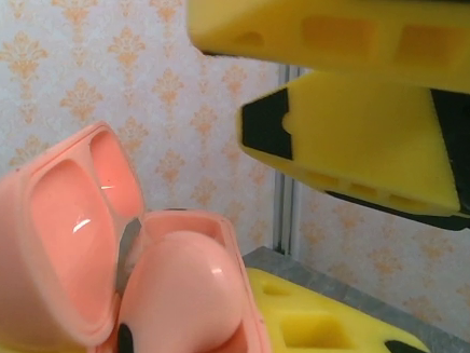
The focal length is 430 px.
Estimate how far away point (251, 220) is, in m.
0.82
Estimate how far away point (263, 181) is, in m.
0.82
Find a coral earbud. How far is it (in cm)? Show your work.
Pixel: (183, 298)
Edge pixels: (122, 299), (241, 317)
Span in pixels = sqrt((241 - 122)^2 + (317 - 299)^2) = 120 px
Actual span: about 1.7 cm
Distance from the camera = focal length * actual span / span in pixels = 430 * 1.7 / 120 = 6.1 cm
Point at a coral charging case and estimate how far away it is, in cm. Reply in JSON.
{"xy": [35, 242], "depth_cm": 4.9}
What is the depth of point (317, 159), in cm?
11.9
